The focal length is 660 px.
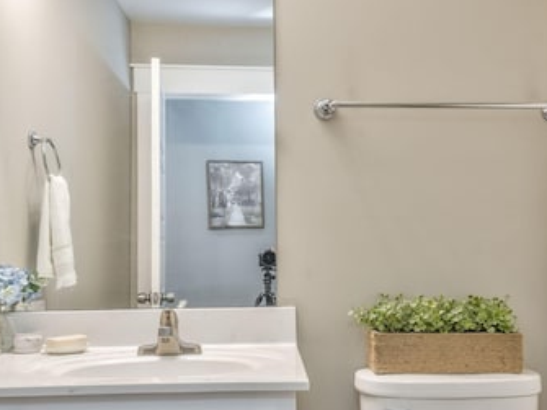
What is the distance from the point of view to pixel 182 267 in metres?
1.82

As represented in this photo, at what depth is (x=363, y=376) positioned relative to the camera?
5.38 ft

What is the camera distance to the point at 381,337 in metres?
1.65

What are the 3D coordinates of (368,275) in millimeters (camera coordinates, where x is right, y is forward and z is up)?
(263, 1818, -195)

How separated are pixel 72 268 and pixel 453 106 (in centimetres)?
113

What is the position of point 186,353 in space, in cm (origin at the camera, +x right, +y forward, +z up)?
(-22, 168, -38)

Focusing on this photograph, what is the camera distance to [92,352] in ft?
5.68

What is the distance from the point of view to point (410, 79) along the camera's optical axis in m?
1.86

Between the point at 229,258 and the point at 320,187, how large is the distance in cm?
32

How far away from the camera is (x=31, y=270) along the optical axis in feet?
5.94

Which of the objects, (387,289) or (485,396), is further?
(387,289)

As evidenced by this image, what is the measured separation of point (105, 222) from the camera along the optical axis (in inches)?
72.1

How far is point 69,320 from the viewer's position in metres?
1.80

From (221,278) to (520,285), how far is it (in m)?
0.83

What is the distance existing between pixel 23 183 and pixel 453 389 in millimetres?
1242

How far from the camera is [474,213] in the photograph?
72.0 inches

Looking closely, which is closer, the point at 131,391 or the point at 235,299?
the point at 131,391

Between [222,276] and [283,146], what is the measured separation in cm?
40

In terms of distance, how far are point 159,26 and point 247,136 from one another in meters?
0.38

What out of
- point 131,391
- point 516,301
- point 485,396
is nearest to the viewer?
point 131,391

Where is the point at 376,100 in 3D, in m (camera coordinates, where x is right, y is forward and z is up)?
(0.29, 1.85, 0.29)

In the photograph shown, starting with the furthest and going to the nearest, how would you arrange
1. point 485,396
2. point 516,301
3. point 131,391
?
point 516,301 → point 485,396 → point 131,391
